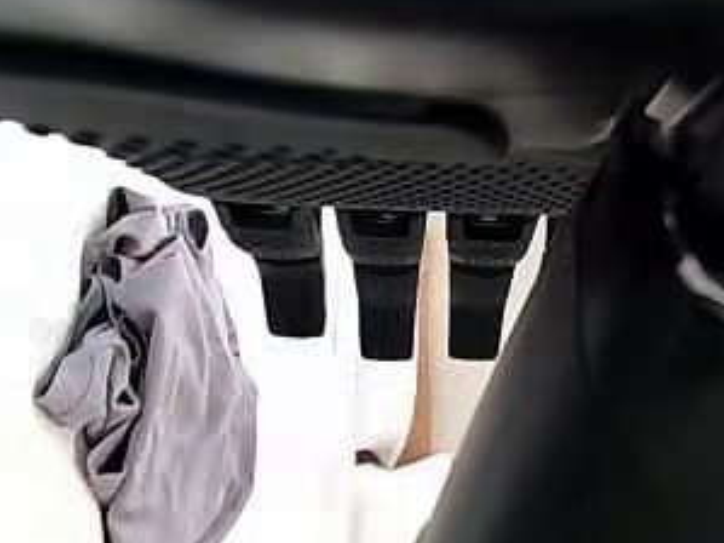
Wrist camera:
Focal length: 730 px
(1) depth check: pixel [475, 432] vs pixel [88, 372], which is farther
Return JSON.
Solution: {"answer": "pixel [88, 372]"}
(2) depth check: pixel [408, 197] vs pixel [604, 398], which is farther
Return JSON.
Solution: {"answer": "pixel [408, 197]"}
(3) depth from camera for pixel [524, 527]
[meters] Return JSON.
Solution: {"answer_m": 0.07}
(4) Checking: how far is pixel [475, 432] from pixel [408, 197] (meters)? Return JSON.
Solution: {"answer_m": 0.03}
